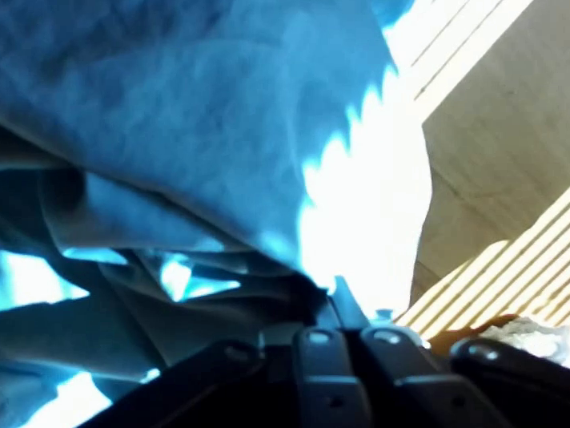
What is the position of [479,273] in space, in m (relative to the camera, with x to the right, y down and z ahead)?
(0.130, 0.041, 0.413)

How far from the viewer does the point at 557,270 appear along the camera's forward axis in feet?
1.453

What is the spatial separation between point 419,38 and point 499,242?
161 millimetres

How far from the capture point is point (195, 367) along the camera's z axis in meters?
0.113

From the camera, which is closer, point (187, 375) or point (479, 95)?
point (187, 375)

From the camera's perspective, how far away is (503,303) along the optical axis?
0.437 metres

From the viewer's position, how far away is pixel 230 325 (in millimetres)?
163

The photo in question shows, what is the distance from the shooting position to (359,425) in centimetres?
9.3

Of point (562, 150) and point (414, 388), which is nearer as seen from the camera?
point (414, 388)

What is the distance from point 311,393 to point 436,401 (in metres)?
0.021

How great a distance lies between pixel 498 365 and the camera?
0.119 metres

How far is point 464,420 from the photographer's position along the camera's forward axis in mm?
96

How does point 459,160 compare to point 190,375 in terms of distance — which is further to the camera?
point 459,160

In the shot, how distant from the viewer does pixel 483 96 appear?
34.5cm

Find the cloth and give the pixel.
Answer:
[150,93]

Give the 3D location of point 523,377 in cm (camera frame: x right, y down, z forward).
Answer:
(4.5, 3.1, 11.6)

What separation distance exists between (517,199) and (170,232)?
11.94 inches

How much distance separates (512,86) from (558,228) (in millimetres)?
123
